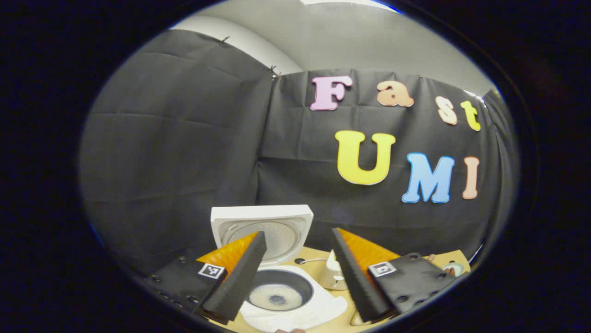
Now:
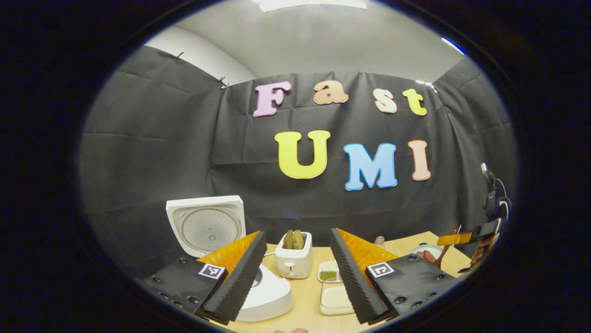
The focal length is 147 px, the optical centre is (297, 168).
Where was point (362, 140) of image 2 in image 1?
[425, 150]
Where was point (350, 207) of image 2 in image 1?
[402, 219]
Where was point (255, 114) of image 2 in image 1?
[312, 107]
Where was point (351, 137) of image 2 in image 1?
[414, 145]
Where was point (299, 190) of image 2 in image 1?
[353, 195]
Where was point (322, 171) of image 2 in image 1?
[383, 178]
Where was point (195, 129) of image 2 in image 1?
[244, 117]
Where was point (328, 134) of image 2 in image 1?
[393, 139]
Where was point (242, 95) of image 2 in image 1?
[297, 85]
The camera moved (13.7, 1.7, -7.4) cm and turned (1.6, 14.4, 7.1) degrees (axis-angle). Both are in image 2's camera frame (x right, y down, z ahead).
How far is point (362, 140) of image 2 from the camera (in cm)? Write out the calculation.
Match in image 1: (425, 150)
Lens distortion: too large to triangulate
Estimated depth ≈ 86.8 cm
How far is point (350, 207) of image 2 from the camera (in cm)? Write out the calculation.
Match in image 1: (402, 219)
Lens distortion: too large to triangulate
Estimated depth ≈ 85.0 cm
